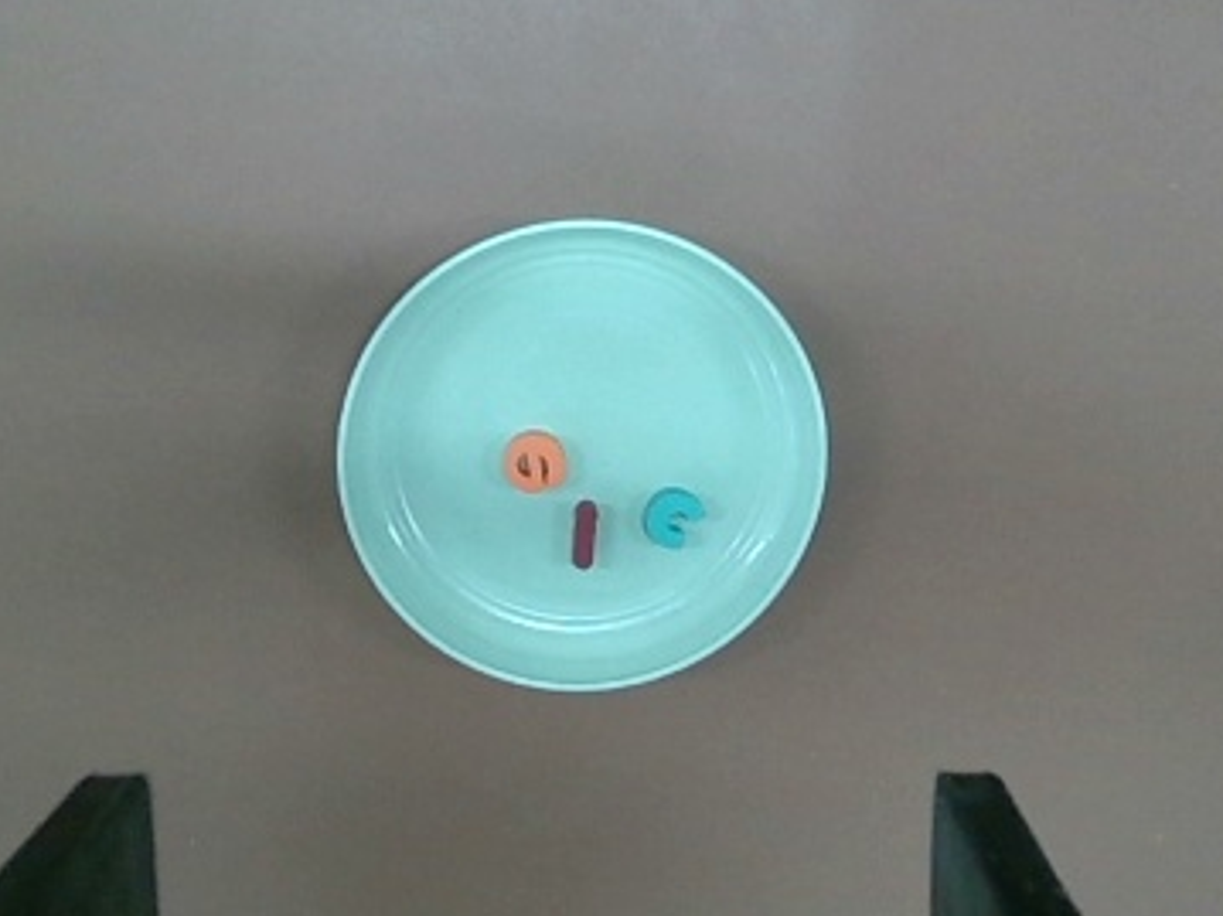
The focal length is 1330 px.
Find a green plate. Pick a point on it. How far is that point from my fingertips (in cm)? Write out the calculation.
Where the fingertips would meet: pixel (547, 803), depth ≈ 16.4 cm
Green plate: pixel (591, 325), depth ≈ 54.6 cm
Forward = object depth - fingertip depth = 54.6 - 16.4 = 38.2 cm
Right of the fingertips ≈ -0.6 cm
Down from the fingertips ≈ -5.4 cm
Total distance = √(forward² + right² + down²) = √(38.2² + (-0.6)² + (-5.4)²) = 38.6 cm
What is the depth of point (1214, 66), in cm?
55.6
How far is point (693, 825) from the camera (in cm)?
59.2
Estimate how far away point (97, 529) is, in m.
0.547
